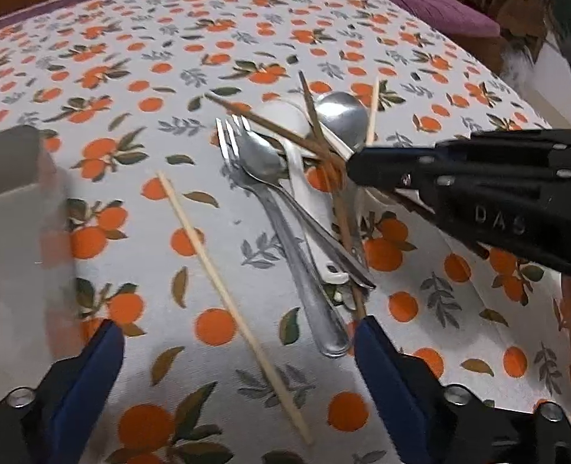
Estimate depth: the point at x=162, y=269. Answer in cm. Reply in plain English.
19.8 centimetres, roughly.
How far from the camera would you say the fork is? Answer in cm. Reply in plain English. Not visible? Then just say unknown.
25.4 centimetres, roughly.
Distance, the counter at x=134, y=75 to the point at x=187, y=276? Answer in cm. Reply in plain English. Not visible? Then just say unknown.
They're about 23.8 centimetres apart.
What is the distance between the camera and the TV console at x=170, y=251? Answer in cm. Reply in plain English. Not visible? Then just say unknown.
unknown
